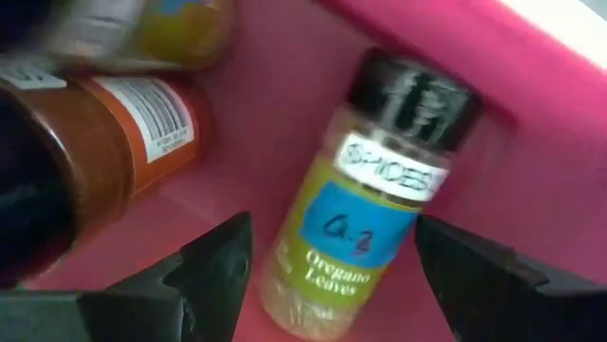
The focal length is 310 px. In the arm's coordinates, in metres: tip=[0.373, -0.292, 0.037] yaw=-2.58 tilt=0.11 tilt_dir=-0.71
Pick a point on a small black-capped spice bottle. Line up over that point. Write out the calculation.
Small black-capped spice bottle: at (405, 118)
Where the gripper would land: (337, 225)
Offset right in the picture ≈ 0.018 m
Offset up in the picture ≈ 0.038 m
Picture right, in the arm's axes = (cos(yaw), sin(yaw)) = (cos(-2.58), sin(-2.58)) = (-0.846, -0.533)
Picture up, in the arm's axes = (-sin(yaw), cos(yaw)) = (0.533, -0.846)
Move = offset right × picture right + offset up × picture up = 0.018 × (-0.846, -0.533) + 0.038 × (0.533, -0.846) = (0.005, -0.042) m
New position = tip + move = (0.373, -0.292) + (0.005, -0.042) = (0.378, -0.334) m
Length of the move = √(0.005² + (-0.042)²) = 0.042 m
Lined up before the move (within 0.02 m)? 0.042 ≥ 0.02, so no
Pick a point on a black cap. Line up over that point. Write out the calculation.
Black cap: at (420, 104)
Where the gripper would land: (337, 225)
Offset right in the picture ≈ 0.022 m
Offset up in the picture ≈ 0.043 m
Picture right, in the arm's axes = (cos(yaw), sin(yaw)) = (cos(-2.58), sin(-2.58)) = (-0.846, -0.533)
Picture up, in the arm's axes = (-sin(yaw), cos(yaw)) = (0.533, -0.846)
Move = offset right × picture right + offset up × picture up = 0.022 × (-0.846, -0.533) + 0.043 × (0.533, -0.846) = (0.004, -0.048) m
New position = tip + move = (0.373, -0.292) + (0.004, -0.048) = (0.377, -0.340) m
Length of the move = √(0.004² + (-0.048)²) = 0.048 m
Lined up before the move (within 0.02 m)? 0.048 ≥ 0.02, so no
